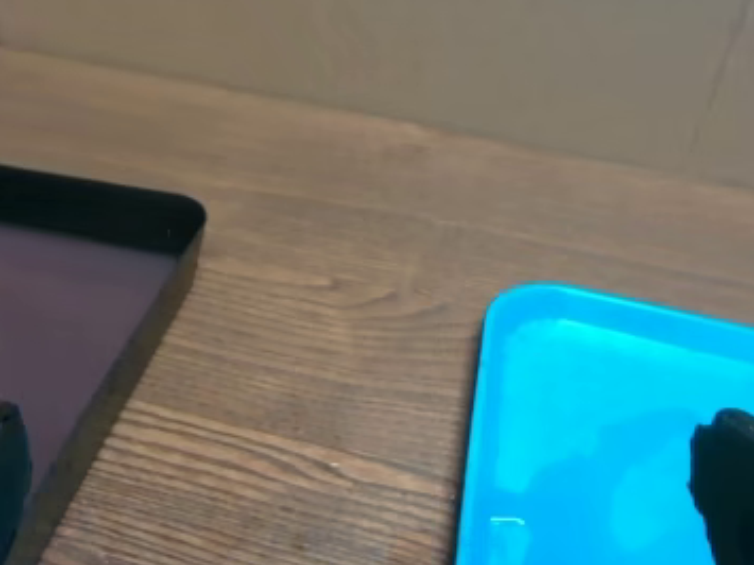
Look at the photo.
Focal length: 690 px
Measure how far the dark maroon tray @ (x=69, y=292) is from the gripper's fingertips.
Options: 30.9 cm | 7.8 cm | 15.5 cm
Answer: 30.9 cm
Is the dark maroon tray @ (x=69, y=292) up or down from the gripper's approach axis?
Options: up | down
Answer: down
